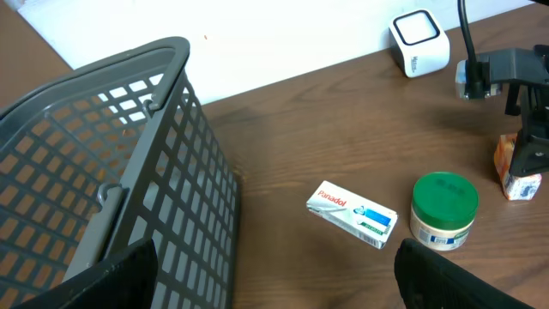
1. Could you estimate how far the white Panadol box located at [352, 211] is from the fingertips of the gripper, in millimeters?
Roughly 319 mm
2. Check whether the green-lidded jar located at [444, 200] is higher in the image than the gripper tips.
Yes
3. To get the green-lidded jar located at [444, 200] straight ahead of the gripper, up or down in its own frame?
Down
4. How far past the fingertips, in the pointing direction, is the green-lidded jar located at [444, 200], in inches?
Roughly 7.2 in
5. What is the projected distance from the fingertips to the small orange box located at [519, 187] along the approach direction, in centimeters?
Roughly 22.1 cm
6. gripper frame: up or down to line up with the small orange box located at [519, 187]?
Down
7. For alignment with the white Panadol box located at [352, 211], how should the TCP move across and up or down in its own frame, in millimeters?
Right by 107 mm / down by 172 mm
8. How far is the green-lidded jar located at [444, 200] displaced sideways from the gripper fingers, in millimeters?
Right by 188 mm
